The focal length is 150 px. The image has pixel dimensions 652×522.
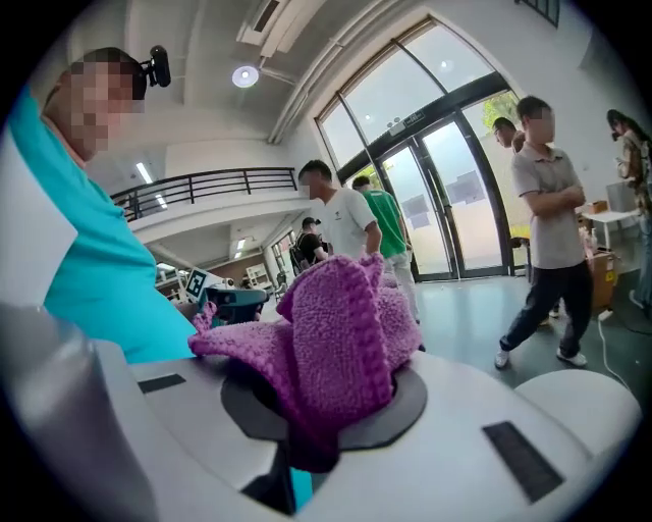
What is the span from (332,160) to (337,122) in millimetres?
927

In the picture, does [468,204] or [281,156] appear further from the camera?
[281,156]

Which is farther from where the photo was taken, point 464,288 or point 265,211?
point 265,211

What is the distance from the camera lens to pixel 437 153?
1.747m

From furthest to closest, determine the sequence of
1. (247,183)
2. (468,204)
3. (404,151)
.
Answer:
(247,183)
(404,151)
(468,204)

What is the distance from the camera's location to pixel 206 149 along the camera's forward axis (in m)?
2.693

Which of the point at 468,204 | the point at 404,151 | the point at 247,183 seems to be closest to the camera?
the point at 468,204

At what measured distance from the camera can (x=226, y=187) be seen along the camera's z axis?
295.5 centimetres

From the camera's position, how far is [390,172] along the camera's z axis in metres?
2.447

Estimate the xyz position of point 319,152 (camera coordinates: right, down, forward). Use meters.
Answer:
(-0.218, -2.442, 3.114)

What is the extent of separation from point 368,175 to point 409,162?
2.871ft

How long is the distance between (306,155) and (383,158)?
6.724 feet

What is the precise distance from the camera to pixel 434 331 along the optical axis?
4.380 ft

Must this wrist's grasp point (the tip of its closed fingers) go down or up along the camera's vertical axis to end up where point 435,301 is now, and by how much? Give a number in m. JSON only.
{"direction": "down", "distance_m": 0.540}

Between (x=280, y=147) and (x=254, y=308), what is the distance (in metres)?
5.213

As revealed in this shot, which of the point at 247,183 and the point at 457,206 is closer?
the point at 457,206

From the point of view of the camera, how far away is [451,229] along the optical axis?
1.952m

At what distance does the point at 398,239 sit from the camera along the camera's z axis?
1.470 m

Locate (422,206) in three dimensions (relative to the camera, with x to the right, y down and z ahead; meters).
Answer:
(1.533, -0.854, 2.219)

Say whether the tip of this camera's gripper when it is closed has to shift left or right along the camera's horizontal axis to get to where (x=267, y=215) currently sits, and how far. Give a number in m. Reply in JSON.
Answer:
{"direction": "left", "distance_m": 1.448}

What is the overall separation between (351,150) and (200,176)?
3.420 m

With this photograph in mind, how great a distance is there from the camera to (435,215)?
6.858 feet

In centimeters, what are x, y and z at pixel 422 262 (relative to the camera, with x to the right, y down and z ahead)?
(167.0, 7.3, 249.3)

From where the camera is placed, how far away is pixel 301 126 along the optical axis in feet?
10.725

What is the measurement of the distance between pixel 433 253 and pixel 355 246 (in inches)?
83.13

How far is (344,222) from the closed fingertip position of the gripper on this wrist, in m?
0.835

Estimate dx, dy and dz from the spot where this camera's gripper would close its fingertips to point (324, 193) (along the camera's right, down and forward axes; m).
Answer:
(-0.022, -0.487, 0.865)
